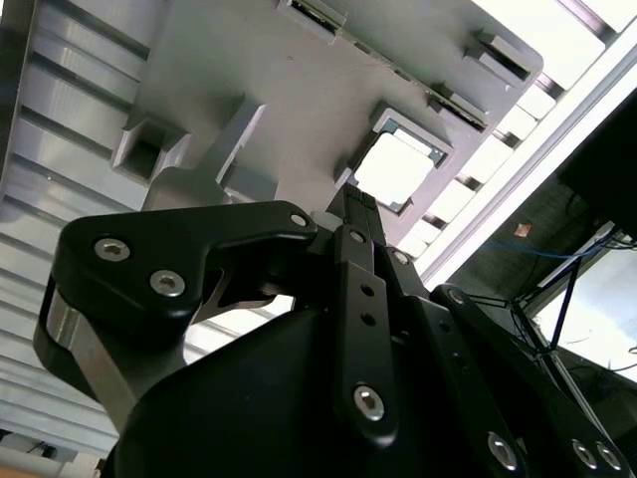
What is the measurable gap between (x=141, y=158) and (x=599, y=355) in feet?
5.608

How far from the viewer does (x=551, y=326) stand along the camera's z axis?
1314 mm

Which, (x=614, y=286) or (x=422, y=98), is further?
(x=614, y=286)

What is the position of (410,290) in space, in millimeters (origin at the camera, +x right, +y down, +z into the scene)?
(27, 15, 114)

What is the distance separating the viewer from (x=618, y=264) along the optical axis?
1.196 m

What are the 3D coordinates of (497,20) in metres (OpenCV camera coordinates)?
(0.107, -0.129, 0.232)

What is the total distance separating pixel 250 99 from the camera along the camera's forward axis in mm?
258

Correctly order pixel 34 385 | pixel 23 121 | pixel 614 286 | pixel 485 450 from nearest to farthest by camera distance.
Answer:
pixel 485 450, pixel 23 121, pixel 34 385, pixel 614 286

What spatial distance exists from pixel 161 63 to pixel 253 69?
2.29 inches

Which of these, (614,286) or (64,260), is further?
(614,286)

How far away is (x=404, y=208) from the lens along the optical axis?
286 mm

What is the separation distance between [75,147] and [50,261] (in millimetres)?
116

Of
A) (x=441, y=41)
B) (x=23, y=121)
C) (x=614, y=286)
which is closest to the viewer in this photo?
(x=441, y=41)

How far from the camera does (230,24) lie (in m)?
0.235

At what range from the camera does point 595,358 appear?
4.712ft

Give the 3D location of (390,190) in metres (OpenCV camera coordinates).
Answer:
(0.051, -0.032, 0.274)

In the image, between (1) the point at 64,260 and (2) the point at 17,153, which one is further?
(2) the point at 17,153

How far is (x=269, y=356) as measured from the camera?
7.4 centimetres

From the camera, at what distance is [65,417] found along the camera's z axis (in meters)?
0.459

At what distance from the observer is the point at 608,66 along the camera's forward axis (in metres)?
0.251

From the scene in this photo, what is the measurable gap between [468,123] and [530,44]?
0.065 m

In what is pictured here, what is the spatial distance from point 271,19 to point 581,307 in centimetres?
144.1

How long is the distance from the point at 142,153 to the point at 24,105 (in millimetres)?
93
